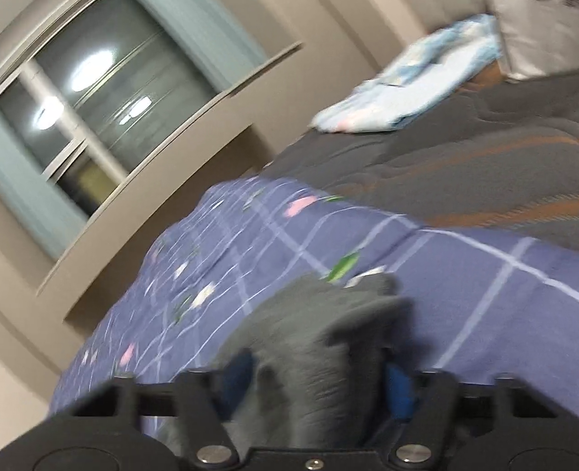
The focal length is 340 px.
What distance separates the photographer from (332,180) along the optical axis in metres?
0.543

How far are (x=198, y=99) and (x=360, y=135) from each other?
6.069 feet

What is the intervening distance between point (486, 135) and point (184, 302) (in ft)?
1.427

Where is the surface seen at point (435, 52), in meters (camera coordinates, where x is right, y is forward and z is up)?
(0.342, 0.692, 0.460)

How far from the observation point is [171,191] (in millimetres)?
1495

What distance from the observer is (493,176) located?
0.843 ft

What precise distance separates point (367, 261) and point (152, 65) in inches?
94.50

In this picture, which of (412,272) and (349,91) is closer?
(412,272)

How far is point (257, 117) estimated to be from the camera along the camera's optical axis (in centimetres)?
154.0

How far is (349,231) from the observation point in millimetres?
265

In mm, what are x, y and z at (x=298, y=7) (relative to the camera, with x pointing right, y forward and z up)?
(19, 1475, 1183)

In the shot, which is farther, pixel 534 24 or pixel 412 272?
pixel 534 24

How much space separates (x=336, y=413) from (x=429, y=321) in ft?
0.208

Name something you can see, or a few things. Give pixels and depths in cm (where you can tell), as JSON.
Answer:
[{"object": "light blue cloth", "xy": [402, 91], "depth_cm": 64.8}, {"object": "pants", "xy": [311, 347]}]

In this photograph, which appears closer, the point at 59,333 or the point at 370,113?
the point at 370,113

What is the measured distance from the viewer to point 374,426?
0.368 feet

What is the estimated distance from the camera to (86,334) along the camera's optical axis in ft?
4.897

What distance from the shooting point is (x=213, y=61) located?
181.7 centimetres
